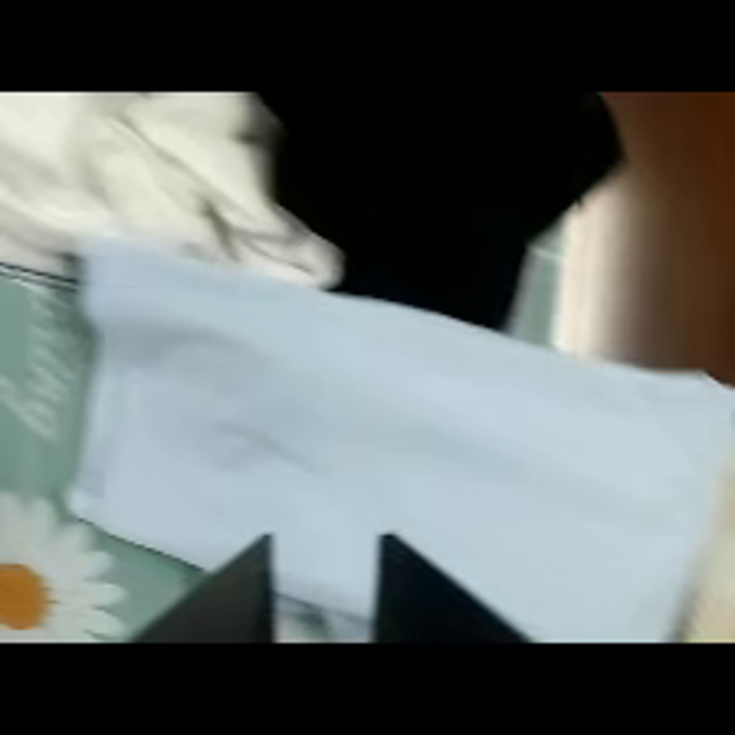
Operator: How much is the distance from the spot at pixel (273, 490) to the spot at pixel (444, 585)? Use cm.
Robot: 30.9
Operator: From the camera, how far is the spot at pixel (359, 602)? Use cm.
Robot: 46.1
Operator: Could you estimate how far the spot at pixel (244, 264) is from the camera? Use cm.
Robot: 47.0
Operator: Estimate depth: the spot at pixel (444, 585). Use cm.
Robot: 15.8
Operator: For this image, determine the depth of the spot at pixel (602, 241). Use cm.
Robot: 47.2
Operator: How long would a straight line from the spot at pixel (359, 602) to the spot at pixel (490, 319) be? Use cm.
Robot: 19.3
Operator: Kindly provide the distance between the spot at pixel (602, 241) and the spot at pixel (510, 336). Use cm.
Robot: 8.3
